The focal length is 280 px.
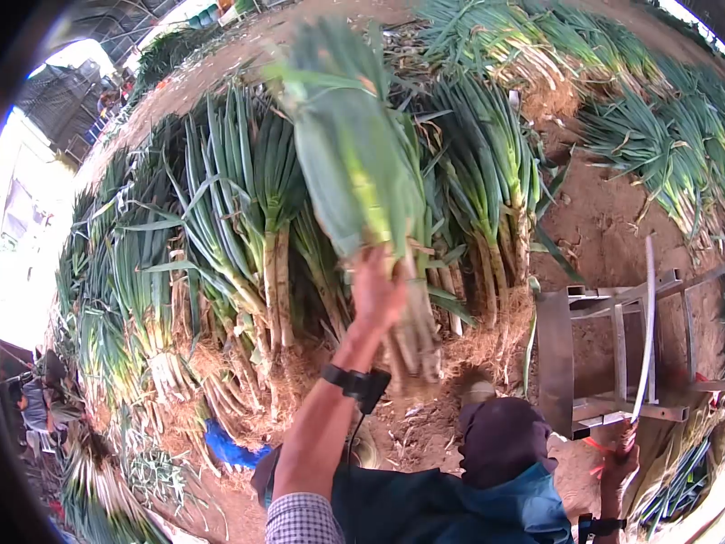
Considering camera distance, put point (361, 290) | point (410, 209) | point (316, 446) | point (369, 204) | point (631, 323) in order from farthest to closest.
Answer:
point (631, 323) > point (410, 209) > point (369, 204) > point (361, 290) > point (316, 446)

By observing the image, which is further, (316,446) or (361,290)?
(361,290)

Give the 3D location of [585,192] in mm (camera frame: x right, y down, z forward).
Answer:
(813, -311, 761)

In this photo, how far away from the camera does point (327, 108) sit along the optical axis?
0.482 metres

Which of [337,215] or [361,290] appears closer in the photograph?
[361,290]

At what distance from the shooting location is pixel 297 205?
0.668m

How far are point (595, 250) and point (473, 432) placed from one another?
2.710 ft

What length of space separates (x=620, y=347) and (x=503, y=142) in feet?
2.146

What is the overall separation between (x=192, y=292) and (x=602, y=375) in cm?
129.9

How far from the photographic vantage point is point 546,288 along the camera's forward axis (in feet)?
2.356

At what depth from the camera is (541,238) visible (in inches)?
28.90

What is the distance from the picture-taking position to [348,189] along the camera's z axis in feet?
1.607

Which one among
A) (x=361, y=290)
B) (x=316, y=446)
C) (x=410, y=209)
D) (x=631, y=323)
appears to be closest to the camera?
(x=316, y=446)

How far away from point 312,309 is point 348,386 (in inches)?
15.23

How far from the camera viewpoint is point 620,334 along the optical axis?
0.462 metres

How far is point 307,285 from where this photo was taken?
698mm

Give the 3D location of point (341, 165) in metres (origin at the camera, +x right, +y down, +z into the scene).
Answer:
(-0.042, -0.196, 0.488)

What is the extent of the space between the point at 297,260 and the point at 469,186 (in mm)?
493

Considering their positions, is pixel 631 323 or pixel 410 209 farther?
pixel 631 323

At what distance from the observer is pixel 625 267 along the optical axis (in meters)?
0.661

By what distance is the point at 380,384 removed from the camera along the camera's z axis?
38.4 cm

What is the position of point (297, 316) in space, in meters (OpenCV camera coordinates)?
(-0.159, 0.106, 0.663)

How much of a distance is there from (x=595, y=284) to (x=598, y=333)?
0.167 metres
